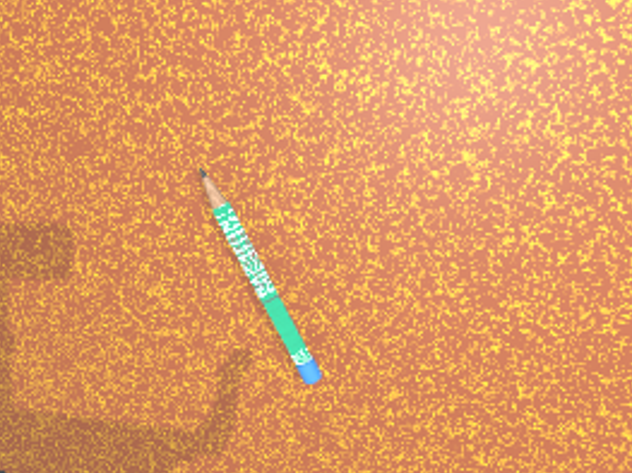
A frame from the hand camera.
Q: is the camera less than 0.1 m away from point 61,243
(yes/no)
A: no
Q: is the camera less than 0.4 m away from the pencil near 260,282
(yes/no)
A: yes
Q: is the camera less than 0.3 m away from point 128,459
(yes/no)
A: no
